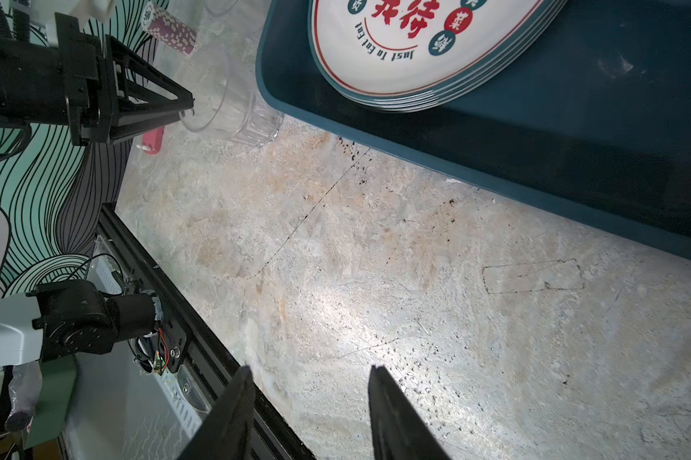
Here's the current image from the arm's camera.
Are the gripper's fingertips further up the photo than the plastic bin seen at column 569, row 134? No.
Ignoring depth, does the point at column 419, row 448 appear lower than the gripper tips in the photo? Yes.
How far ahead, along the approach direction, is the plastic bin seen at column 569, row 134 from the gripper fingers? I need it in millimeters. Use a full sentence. Measured along the approach axis, the fingertips are short of the plastic bin seen at column 569, row 134 by 124 mm.
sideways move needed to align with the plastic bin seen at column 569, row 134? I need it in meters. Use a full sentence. Centering the tool tip on the plastic bin seen at column 569, row 134 calls for a sideways translation of 0.174 m right.
